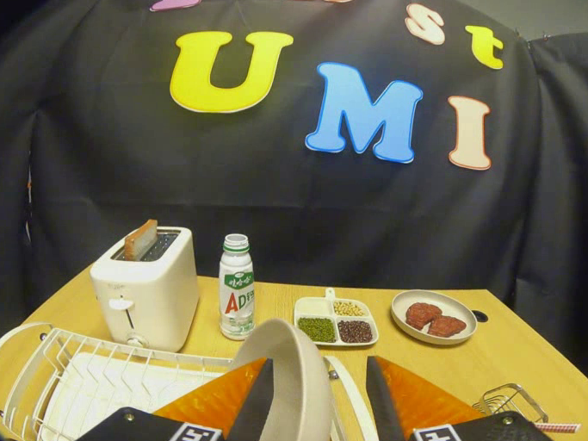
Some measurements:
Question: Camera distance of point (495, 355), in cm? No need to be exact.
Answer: It's 39 cm away.

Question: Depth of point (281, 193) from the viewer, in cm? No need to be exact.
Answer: It's about 76 cm away.

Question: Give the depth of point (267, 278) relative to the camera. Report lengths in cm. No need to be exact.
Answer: 81 cm or so.

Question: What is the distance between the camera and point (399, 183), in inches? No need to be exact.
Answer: Roughly 31 in from the viewpoint.

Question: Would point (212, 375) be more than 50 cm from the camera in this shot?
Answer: nope

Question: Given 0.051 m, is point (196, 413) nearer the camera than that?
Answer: nope

